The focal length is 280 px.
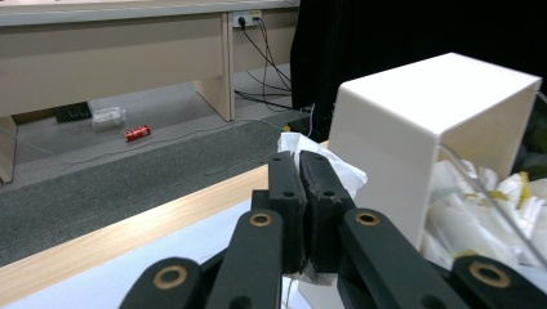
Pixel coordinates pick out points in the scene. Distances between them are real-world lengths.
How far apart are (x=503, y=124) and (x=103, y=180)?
152.1 cm

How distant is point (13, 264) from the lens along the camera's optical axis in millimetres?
351

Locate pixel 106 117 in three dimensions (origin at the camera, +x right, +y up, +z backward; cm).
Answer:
(-102.6, 22.8, -170.9)

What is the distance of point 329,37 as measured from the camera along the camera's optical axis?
1398mm

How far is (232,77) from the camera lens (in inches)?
65.80

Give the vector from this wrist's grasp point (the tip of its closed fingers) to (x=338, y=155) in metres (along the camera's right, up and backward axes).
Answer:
(0.034, 0.007, -0.075)

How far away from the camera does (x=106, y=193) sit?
1281 millimetres

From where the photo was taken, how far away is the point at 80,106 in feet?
5.810

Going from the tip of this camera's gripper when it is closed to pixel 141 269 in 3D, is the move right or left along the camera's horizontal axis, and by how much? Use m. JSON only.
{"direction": "left", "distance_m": 0.168}

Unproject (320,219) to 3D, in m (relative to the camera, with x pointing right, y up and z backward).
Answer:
(0.013, -0.018, -0.079)

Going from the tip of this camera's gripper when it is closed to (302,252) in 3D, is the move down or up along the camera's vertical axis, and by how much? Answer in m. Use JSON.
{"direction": "down", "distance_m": 0.022}

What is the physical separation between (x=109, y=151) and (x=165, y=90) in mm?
762

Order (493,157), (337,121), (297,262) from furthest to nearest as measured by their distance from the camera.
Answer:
(493,157) → (337,121) → (297,262)

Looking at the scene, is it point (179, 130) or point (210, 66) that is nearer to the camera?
point (210, 66)

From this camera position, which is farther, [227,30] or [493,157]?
[227,30]

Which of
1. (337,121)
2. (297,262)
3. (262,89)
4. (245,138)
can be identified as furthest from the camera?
(262,89)

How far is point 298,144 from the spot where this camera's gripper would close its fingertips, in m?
0.027

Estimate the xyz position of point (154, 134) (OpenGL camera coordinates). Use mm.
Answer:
(-713, 121, -1667)

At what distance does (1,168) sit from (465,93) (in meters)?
1.789

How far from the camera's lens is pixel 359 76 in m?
1.410

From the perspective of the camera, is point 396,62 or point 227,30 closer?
point 396,62

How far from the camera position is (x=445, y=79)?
0.183 metres

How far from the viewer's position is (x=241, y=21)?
147.4cm

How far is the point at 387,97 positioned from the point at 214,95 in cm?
178.7

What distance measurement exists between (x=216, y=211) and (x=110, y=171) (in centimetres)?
121.8

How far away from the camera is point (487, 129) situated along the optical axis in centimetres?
22.7

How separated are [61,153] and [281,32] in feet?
4.582
